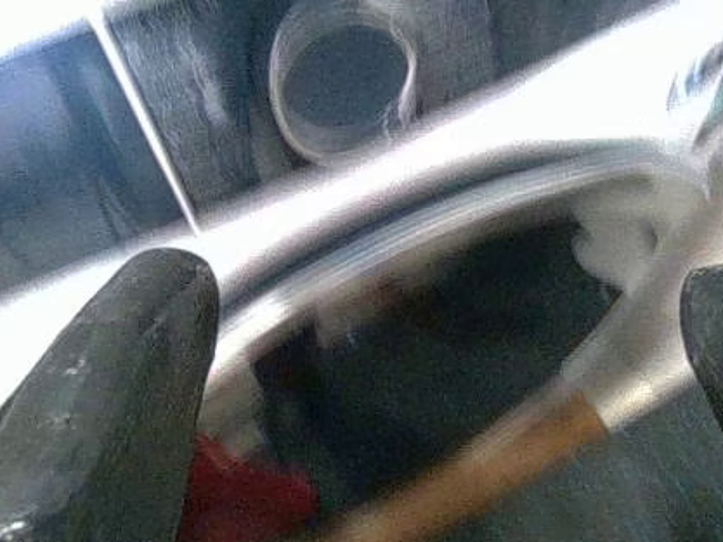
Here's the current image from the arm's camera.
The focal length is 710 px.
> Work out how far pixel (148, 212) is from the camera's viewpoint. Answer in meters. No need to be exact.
0.20 meters
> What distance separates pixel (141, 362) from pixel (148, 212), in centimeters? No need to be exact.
14 centimeters
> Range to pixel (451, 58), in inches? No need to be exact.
8 inches
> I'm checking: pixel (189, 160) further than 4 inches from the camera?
Yes
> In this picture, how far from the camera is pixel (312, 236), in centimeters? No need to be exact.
25 centimeters
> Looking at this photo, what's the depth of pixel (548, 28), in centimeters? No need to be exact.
23 centimeters
